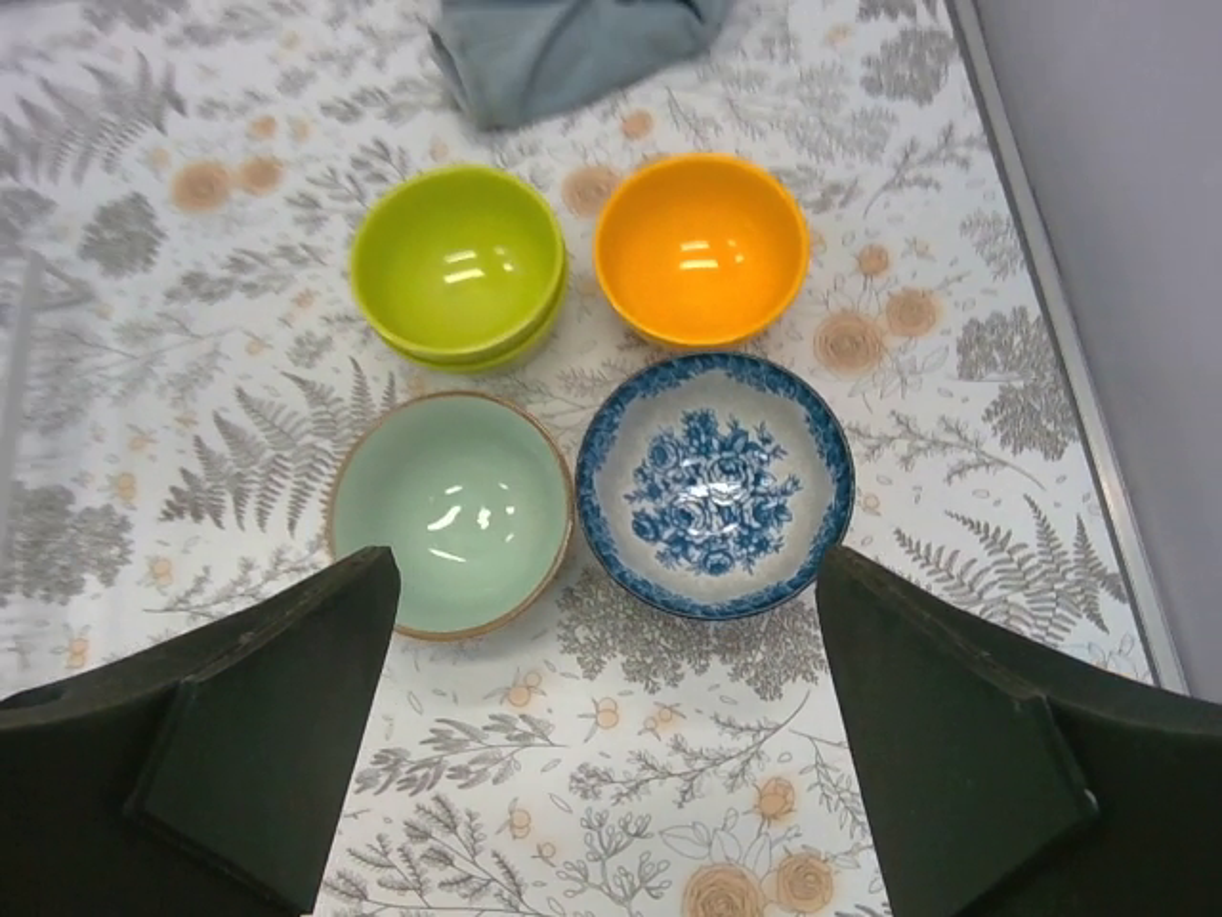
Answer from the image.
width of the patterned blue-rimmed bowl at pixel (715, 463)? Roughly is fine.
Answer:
12 centimetres
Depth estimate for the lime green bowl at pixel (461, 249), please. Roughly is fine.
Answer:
42 centimetres
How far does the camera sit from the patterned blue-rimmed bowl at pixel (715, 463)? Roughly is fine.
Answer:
37 centimetres
